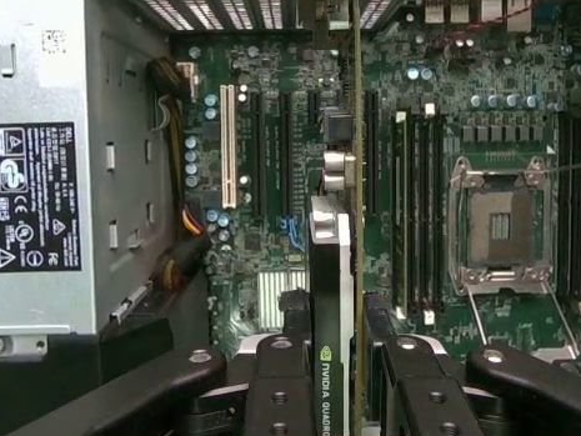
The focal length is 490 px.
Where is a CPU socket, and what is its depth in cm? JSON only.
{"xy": [499, 209], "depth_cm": 36.2}
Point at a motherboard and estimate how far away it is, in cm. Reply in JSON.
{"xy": [492, 138], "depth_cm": 35.8}
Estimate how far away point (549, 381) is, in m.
0.09
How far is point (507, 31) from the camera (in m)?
0.35
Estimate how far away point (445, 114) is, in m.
0.36
